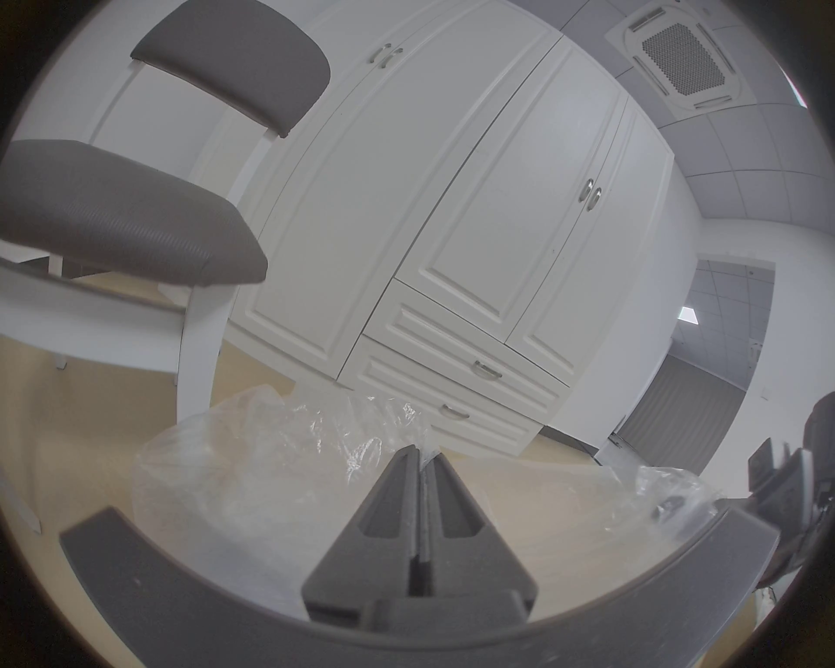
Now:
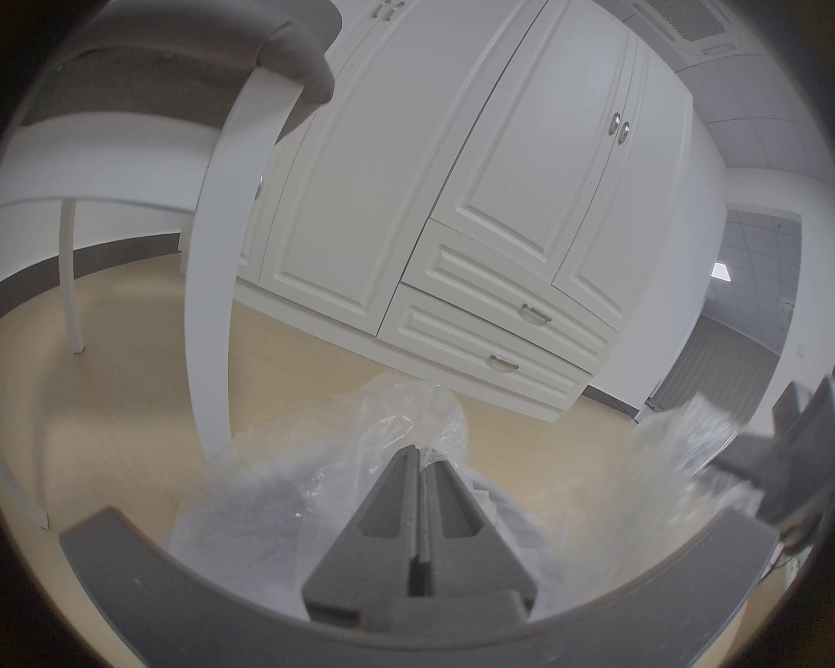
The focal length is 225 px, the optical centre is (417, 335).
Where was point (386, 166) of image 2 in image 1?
[358, 224]
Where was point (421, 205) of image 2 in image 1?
[387, 265]
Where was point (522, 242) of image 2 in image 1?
[479, 305]
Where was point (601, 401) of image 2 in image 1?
[559, 440]
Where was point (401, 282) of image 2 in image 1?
[362, 334]
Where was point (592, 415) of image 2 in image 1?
[549, 453]
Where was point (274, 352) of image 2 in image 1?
[240, 388]
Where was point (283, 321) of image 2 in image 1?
[251, 355]
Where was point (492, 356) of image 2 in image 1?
[444, 406]
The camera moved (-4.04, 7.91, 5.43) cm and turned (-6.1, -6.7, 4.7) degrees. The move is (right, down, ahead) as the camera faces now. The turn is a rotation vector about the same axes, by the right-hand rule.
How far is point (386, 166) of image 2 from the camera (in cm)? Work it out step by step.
Same point in image 1: (358, 224)
Lens distortion: too large to triangulate
Depth ~ 48.0 cm
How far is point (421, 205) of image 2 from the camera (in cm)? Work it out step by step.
Same point in image 1: (387, 265)
Lens distortion: too large to triangulate
Depth ~ 52.0 cm
